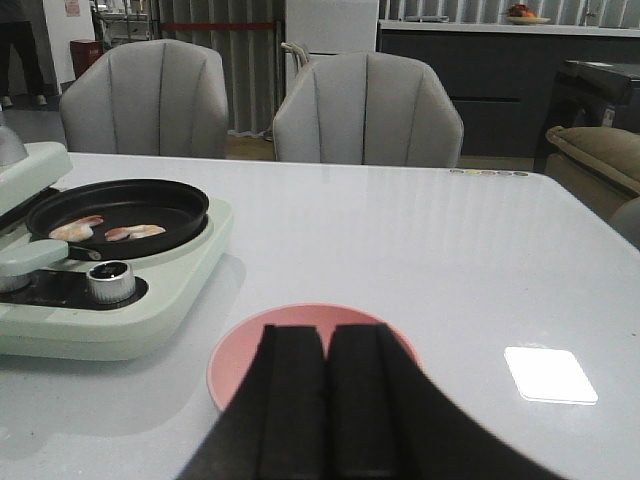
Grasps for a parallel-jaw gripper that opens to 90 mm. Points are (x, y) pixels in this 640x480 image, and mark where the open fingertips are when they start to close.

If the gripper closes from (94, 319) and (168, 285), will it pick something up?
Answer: No

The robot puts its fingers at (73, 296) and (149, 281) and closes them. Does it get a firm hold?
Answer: Yes

